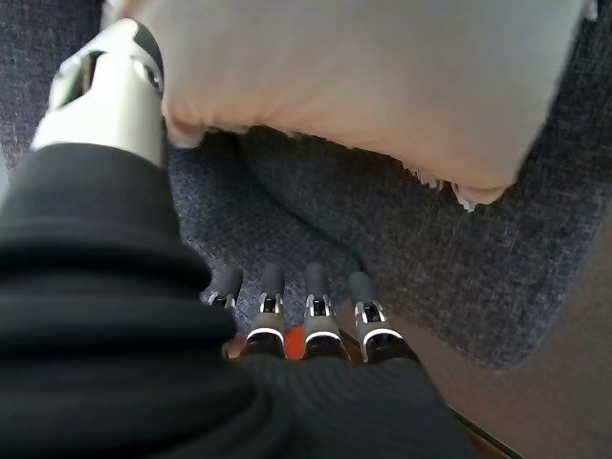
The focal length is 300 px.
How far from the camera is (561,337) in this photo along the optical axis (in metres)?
0.512

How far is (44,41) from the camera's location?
1.201ft

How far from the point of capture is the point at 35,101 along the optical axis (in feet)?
1.198

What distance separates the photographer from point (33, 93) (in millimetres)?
365

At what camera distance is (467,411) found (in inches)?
25.00

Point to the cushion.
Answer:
(362, 76)

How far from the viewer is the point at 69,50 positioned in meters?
0.374

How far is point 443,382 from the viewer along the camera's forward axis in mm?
663
